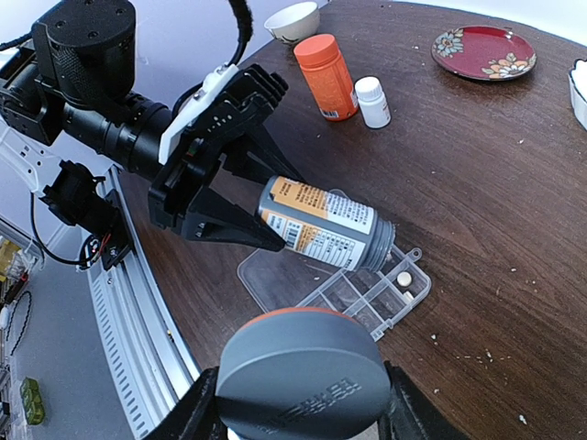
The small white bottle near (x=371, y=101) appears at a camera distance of 33.3 centimeters.
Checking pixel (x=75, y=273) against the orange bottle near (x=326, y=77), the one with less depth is the orange bottle near (x=326, y=77).
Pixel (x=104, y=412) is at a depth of 29.3 centimeters.
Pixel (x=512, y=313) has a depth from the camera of 20.2 centimeters.
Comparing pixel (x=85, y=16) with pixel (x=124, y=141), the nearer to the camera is pixel (x=85, y=16).
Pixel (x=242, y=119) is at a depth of 14.7 centimeters.
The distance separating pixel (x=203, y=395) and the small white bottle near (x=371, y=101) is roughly 33.6 centimeters.
